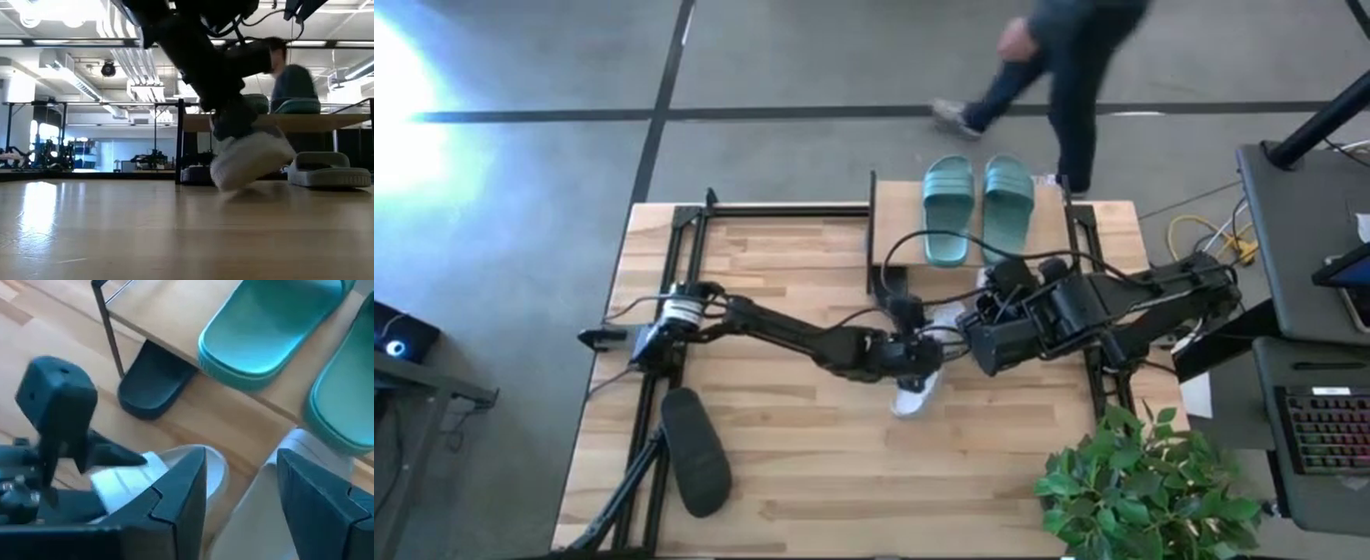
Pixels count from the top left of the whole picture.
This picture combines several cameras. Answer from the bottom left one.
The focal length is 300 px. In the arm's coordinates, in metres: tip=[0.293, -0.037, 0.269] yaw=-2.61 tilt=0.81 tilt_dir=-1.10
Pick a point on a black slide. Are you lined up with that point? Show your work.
Black slide: at (153, 383)
Spot straight below the gripper: (213, 526)
Gap right in the image ~ -0.086 m
Gap up in the image ~ 0.182 m
Image right, in the arm's axes = (cos(yaw), sin(yaw)) = (cos(-2.61), sin(-2.61)) = (-0.862, -0.507)
Image up, in the arm's axes = (-sin(yaw), cos(yaw)) = (0.507, -0.862)
Move = gap right * image right + gap up * image up = -0.086 * (-0.862, -0.507) + 0.182 * (0.507, -0.862) = (0.166, -0.113) m
Target = tip + move = (0.293, -0.037) + (0.166, -0.113) = (0.459, -0.150) m
Distance to move = sqrt(0.166**2 + (-0.113)**2) = 0.201 m
Lined up (within 0.02 m)? 0.201 >= 0.02, so no
